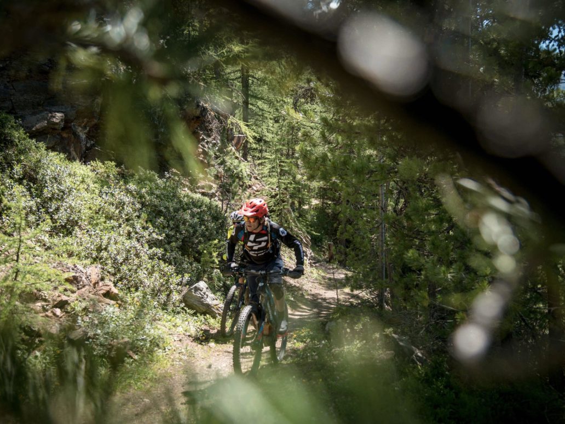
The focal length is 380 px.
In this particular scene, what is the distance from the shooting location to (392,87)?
2.08m

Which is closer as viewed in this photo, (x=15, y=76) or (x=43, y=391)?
(x=43, y=391)

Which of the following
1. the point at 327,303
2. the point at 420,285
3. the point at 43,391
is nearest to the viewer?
the point at 43,391

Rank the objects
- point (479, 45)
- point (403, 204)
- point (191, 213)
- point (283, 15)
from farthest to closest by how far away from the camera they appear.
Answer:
1. point (191, 213)
2. point (403, 204)
3. point (479, 45)
4. point (283, 15)

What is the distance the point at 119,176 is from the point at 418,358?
360 inches

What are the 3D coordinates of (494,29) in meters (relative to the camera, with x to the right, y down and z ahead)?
(2.98, -2.56, 5.22)

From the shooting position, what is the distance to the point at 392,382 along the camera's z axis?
571cm

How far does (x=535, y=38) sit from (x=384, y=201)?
619cm

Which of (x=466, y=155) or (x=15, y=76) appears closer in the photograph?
(x=466, y=155)

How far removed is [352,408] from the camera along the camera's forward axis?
4849 mm

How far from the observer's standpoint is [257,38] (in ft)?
6.72

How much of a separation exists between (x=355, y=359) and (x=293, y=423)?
2349 millimetres

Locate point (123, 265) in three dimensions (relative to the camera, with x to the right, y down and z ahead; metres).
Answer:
(-3.25, 1.09, 7.85)

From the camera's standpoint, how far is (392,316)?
7632mm

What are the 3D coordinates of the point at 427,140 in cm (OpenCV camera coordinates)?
(88, -44, 228)

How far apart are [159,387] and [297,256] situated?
2642 millimetres

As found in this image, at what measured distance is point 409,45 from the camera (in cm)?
222

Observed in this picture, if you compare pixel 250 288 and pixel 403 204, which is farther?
pixel 403 204

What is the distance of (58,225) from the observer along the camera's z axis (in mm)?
7821

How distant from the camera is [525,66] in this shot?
15.8ft

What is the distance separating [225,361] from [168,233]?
4.76 m

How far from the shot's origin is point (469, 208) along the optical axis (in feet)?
14.3

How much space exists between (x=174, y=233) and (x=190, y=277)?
4.94 feet
